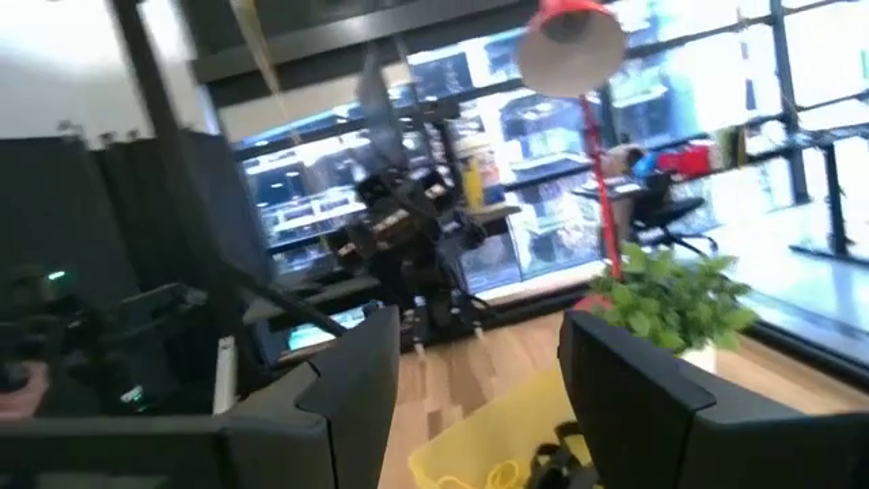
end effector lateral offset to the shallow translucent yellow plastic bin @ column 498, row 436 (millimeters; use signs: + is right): 43
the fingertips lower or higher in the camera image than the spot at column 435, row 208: lower
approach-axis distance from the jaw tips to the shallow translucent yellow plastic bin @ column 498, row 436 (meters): 0.236
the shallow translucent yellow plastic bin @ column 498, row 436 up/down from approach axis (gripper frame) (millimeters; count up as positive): -264
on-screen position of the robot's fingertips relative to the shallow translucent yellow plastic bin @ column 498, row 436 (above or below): above
